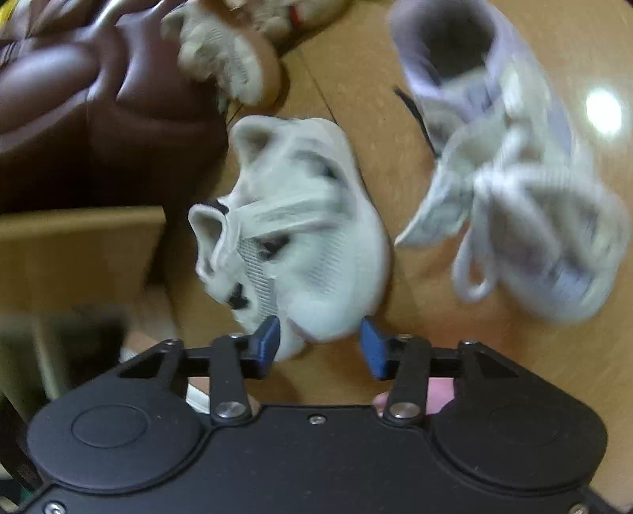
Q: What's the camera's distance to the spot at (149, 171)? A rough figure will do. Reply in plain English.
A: Depth: 283 millimeters.
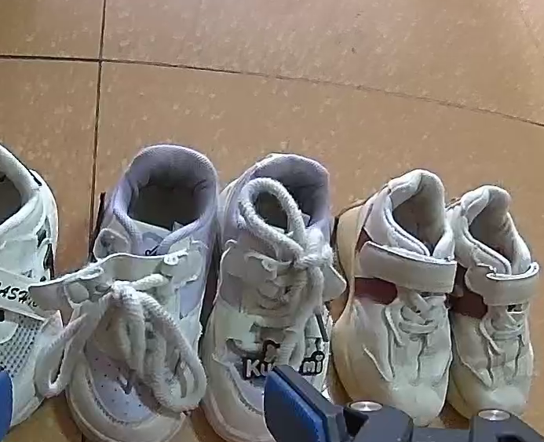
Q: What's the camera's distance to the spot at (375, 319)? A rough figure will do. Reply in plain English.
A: Depth: 344 millimeters.
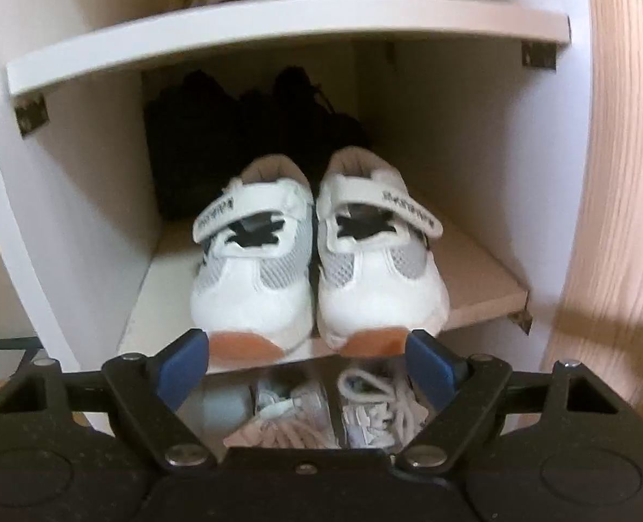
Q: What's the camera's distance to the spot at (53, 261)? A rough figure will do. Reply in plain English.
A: Depth: 156 millimeters.
